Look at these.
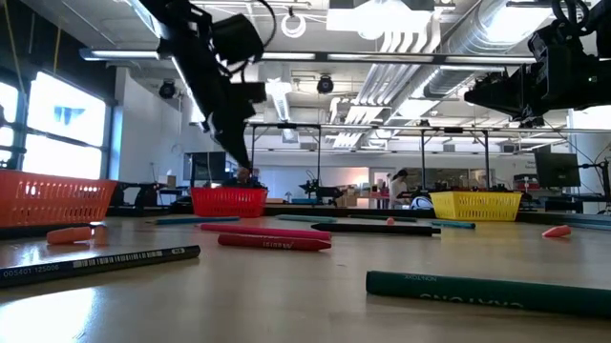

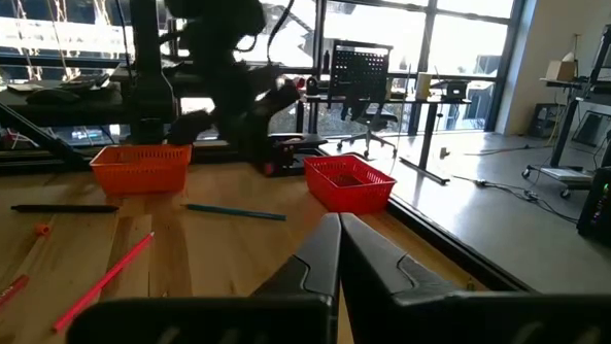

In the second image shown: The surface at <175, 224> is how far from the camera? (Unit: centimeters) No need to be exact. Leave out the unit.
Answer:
47
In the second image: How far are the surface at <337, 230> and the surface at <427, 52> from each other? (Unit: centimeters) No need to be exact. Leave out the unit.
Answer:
466
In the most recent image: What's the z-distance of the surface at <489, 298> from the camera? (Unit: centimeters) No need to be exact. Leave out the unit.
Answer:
4
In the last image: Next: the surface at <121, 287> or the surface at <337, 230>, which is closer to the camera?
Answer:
surface at <337, 230>
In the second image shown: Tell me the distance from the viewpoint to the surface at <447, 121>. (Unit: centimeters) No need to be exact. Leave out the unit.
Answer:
482
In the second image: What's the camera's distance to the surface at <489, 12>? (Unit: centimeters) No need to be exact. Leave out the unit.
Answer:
439
